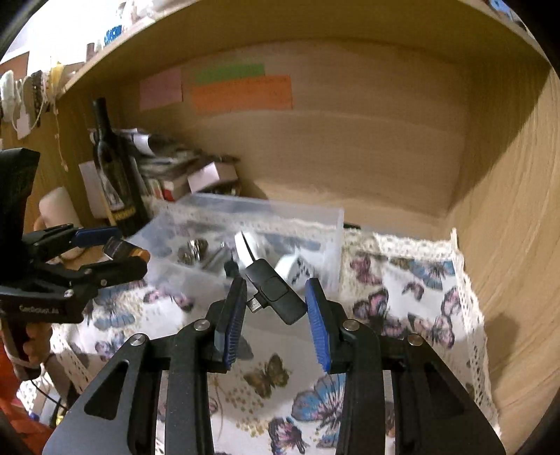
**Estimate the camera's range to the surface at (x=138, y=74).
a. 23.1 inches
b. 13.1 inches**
b

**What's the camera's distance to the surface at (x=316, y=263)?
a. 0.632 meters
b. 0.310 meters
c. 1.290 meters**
b

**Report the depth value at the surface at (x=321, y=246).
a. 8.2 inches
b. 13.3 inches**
b

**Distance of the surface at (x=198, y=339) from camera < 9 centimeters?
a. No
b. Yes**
b

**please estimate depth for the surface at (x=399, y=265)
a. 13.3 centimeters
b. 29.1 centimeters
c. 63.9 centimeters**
b

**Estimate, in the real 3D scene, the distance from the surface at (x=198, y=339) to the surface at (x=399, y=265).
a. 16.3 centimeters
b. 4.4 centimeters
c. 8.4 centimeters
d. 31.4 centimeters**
d

